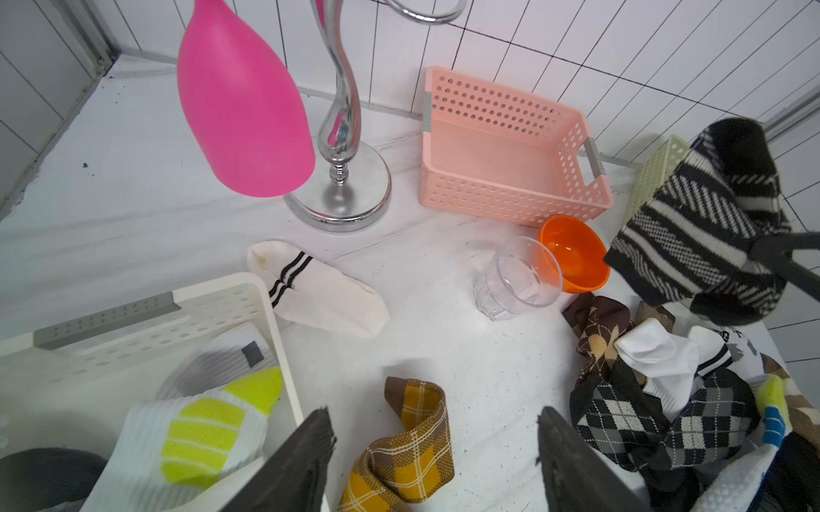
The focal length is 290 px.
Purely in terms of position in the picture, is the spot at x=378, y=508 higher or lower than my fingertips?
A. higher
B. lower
B. lower
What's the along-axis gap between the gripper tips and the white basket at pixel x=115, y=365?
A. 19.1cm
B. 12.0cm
B. 12.0cm
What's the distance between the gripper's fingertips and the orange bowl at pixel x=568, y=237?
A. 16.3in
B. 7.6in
A. 16.3in
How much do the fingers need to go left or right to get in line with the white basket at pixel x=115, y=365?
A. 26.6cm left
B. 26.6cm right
A. 26.6cm left
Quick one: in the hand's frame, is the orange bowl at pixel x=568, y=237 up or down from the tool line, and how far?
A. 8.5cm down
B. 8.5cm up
A. 8.5cm down
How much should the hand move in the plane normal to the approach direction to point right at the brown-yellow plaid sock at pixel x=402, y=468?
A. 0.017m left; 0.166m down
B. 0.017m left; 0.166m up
A. 0.017m left; 0.166m down
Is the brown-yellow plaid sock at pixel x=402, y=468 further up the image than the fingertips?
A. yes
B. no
B. no
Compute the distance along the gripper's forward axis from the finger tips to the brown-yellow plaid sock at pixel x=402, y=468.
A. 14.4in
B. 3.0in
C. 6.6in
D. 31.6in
B. 3.0in
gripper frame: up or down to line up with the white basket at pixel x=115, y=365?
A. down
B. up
A. down
